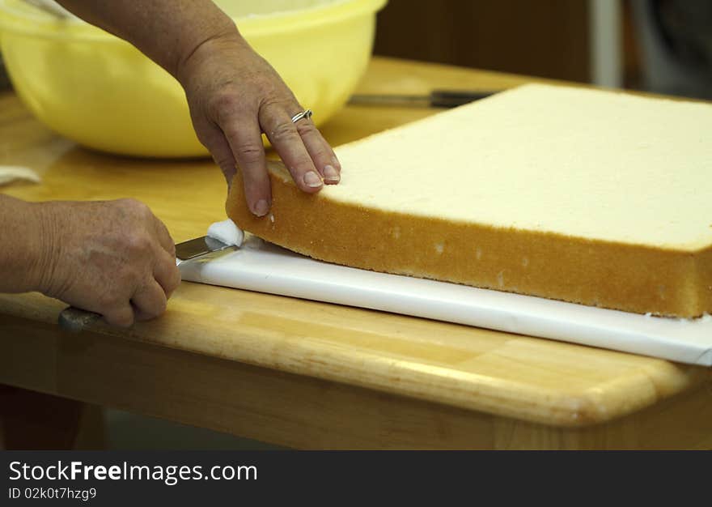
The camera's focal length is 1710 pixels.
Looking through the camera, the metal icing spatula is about 1.65 metres away.
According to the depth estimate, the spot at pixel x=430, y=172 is 1.72 metres from the camera.
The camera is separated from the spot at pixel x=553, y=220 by 1.55 metres.
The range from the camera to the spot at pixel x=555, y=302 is 1.52 metres.
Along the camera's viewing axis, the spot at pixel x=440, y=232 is 1.58 metres out.
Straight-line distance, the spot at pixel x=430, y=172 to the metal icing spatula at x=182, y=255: 0.26 metres.
